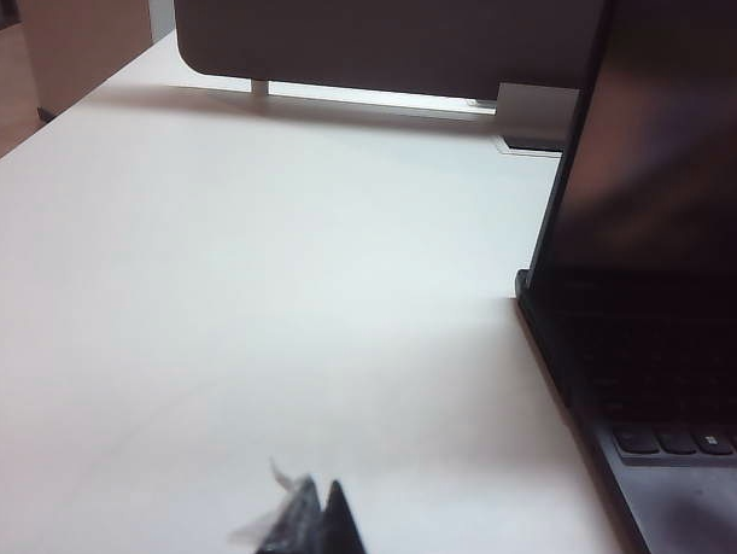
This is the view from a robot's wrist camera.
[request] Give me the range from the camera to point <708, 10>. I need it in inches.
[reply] 11.1
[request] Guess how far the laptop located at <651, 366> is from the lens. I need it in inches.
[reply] 12.4
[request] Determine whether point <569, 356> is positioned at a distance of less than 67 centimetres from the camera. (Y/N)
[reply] Y.
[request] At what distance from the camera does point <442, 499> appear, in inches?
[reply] 9.8
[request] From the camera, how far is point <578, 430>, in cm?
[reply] 29.0
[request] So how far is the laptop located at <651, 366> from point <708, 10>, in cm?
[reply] 19.2
